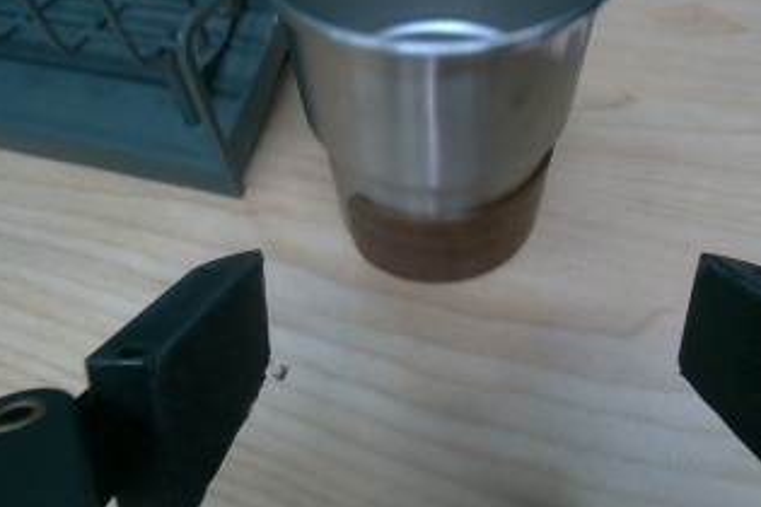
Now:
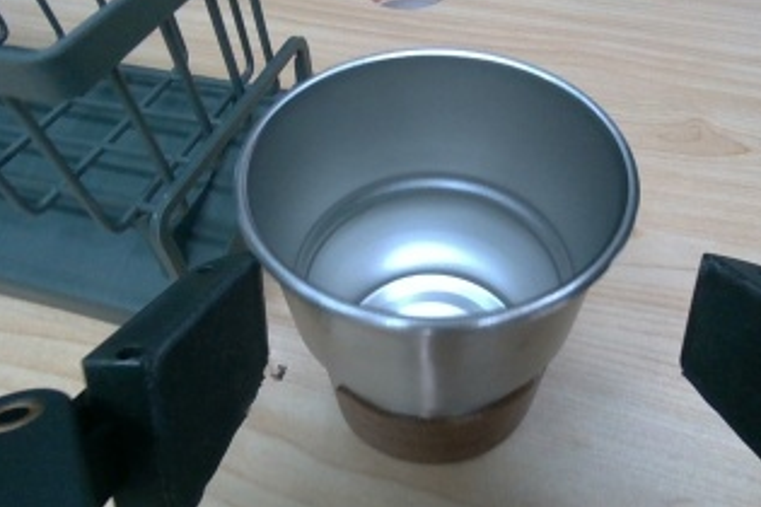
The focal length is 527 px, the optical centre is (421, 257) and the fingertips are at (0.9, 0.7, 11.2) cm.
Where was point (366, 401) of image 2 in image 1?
[376, 203]
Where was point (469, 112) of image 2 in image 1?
out of view
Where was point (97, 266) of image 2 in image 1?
[126, 119]
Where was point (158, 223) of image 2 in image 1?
[183, 44]
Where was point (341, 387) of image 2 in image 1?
[353, 196]
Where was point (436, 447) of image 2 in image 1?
[441, 256]
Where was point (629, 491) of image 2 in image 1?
[618, 302]
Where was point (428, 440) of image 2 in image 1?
[434, 244]
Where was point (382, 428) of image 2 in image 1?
[390, 232]
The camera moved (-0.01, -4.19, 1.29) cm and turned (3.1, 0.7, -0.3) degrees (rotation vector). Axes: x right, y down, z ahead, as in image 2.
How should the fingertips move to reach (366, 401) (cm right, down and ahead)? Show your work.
Same point in image 1: (376, 203)
Lens distortion: small
Without the rotation = (376, 203) rotated by (-3.1, -0.7, 0.3) degrees = (370, 231)
Parallax in y = 231 - 401 = -170 px
Pixels from centre = 231 - 257 = -26 px
Depth = (focal length * move down - pixels from centre * move ahead) / parallax = (527 * (-4.19) - (-26) * 1.29) / (-170) = (-2208.13 - (-33.54)) / (-170) = -2174.59 / (-170) = 12.8 cm
Right of the camera = (x - centre x) * depth / focal length = (366 - 421) * 12.8 / 527 = -1.3 cm
Down from the camera = (y - centre y) * depth / focal length = (401 - 257) * 12.8 / 527 = 3.5 cm
Offset = (right, down, depth) - fingertips = (-1.3, 3.5, 12.8) - (0.9, 0.7, 11.2) = (-2.2, 2.8, 1.6) cm
Is that point where the fingertips would close? no
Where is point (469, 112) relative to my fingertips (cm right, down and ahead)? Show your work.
Same point in image 1: out of view, so can't triangulate
Depth ~ 13.1 cm
Right of the camera = (x - centre x) * depth / focal length = (469 - 421) * 13.1 / 527 = 1.2 cm
Down from the camera = (y - centre y) * depth / focal length = (112 - 257) * 13.1 / 527 = -3.6 cm
Offset = (right, down, depth) - fingertips = (1.2, -3.6, 13.1) - (0.9, 0.7, 11.2) = (0.3, -4.3, 1.9) cm
Is that point where the fingertips would close? no
